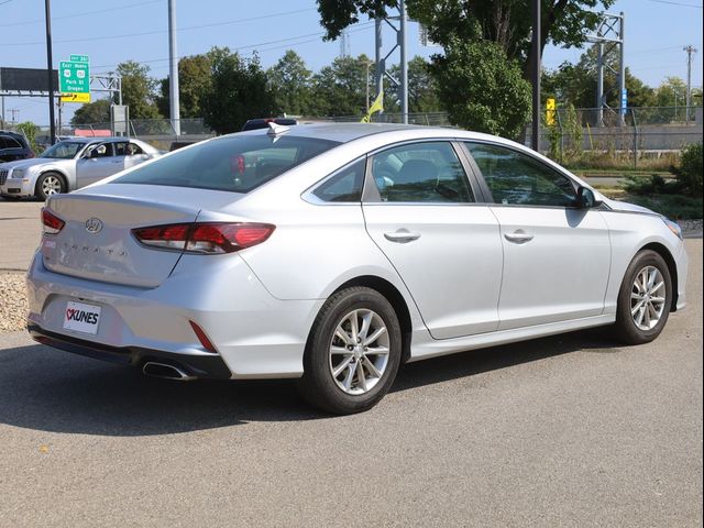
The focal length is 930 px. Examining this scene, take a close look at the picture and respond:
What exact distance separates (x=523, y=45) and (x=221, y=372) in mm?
23960

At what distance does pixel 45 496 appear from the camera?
4102mm

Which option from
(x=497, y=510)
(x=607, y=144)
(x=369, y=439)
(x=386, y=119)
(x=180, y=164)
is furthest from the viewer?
(x=386, y=119)

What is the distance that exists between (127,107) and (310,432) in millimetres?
44000

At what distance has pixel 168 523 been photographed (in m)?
3.83

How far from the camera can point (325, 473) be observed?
4395 millimetres

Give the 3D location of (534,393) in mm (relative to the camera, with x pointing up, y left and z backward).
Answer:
(-812, -1144, -5820)

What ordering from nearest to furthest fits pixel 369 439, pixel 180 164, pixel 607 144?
pixel 369 439
pixel 180 164
pixel 607 144

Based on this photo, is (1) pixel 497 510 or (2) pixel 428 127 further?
(2) pixel 428 127

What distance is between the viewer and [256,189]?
5.11 meters

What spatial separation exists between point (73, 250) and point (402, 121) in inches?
1338

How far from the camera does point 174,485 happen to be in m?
4.23

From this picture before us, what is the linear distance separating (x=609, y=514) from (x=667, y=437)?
113 cm

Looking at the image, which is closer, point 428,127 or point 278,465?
point 278,465

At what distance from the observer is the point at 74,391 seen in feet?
19.1

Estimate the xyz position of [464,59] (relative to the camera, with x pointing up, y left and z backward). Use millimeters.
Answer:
(4903, -2709, -22250)

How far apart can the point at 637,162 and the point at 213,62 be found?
15.3 meters

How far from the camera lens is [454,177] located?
6.03m

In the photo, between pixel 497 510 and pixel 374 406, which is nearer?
pixel 497 510

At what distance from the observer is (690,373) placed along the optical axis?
19.5ft

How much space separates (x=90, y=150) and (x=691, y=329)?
64.6 feet

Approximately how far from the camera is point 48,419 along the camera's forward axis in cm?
520

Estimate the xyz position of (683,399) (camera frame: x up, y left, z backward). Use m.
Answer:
(-0.83, -2.01, -5.62)
